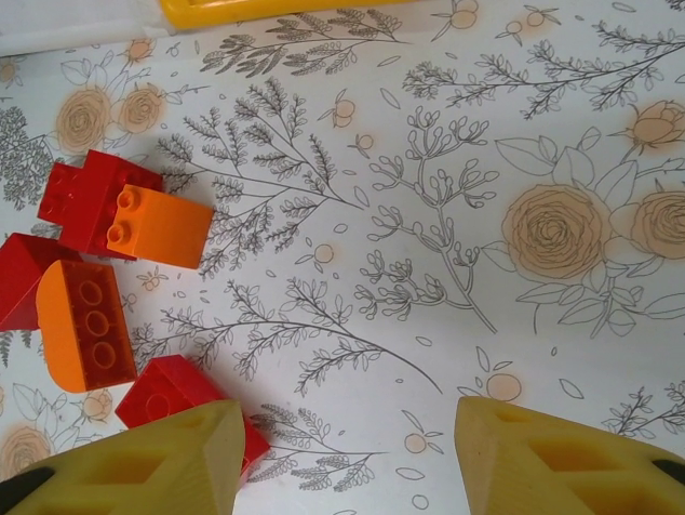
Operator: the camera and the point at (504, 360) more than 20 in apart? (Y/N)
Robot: N
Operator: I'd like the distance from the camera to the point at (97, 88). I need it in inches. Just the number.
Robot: 9.7
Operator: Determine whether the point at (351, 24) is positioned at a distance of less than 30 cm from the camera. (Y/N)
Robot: Y
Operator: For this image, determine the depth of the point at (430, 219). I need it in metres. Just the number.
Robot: 0.182
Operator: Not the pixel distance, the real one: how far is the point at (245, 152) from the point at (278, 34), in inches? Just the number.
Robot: 2.5
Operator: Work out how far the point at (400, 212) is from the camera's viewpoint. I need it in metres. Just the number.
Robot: 0.187
